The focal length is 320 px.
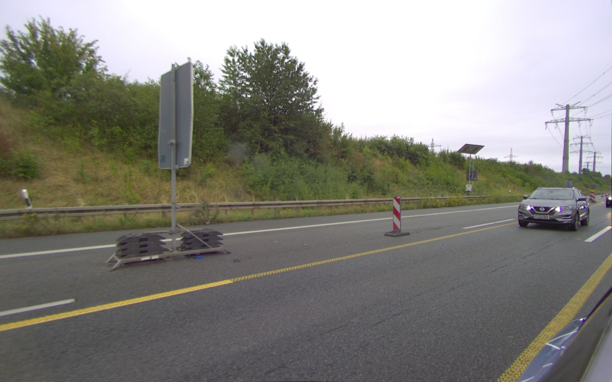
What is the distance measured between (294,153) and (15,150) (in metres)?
16.0

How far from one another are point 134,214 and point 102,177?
555cm

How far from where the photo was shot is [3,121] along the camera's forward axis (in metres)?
15.7

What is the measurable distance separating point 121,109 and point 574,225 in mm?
21216

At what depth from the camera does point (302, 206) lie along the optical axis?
1747 centimetres

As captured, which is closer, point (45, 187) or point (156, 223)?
point (156, 223)

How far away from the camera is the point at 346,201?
1857 centimetres

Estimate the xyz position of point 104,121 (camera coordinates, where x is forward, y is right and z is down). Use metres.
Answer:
(17.94, -11.18, -3.60)

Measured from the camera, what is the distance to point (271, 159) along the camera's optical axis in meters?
21.6

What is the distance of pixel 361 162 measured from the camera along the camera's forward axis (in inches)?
1182

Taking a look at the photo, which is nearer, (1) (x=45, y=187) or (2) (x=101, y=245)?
(2) (x=101, y=245)

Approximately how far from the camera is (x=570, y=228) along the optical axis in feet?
38.8

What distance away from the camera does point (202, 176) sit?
1851 centimetres

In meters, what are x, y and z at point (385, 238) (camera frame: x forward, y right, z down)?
(9.16, 2.43, 1.43)

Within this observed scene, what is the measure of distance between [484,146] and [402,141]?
8719mm

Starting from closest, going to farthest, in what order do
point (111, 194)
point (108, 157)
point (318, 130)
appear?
point (111, 194), point (108, 157), point (318, 130)

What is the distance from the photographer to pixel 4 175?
43.1 ft

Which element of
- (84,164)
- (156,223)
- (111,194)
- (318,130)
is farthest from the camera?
(318,130)

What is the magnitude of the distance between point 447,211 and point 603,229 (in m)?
7.94

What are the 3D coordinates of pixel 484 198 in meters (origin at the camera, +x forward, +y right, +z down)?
(32.04, 18.50, 1.06)

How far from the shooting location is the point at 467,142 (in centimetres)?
3400

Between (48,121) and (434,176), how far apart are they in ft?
112

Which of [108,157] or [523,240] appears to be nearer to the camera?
[523,240]
